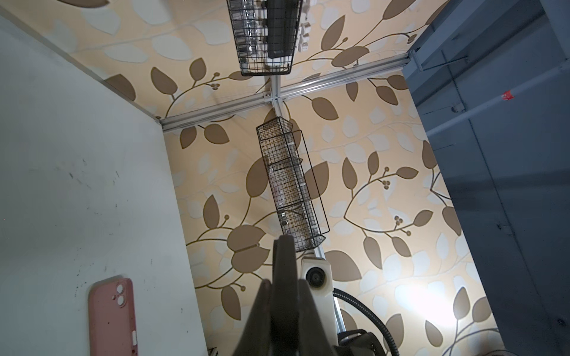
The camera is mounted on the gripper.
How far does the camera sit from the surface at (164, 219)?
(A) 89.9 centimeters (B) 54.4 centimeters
(B)
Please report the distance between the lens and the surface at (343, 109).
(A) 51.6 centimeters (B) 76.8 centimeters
(B)
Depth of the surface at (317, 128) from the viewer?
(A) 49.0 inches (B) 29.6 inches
(B)
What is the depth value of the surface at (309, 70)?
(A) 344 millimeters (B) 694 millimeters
(B)
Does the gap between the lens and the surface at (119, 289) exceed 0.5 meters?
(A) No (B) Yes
(A)
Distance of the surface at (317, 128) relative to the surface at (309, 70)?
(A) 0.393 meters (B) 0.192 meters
(B)
